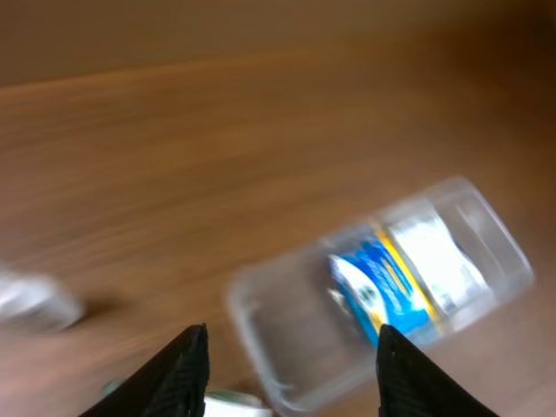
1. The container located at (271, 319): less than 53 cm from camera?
Yes.
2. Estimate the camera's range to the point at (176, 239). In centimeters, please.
45.0 cm from the camera.
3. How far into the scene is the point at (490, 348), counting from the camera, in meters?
The depth is 0.446 m.
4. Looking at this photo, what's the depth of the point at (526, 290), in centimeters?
Maybe 48.7 cm.
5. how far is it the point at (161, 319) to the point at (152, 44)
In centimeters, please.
My estimate is 37.4 cm.
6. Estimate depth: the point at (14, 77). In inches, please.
It's roughly 19.6 in from the lens.
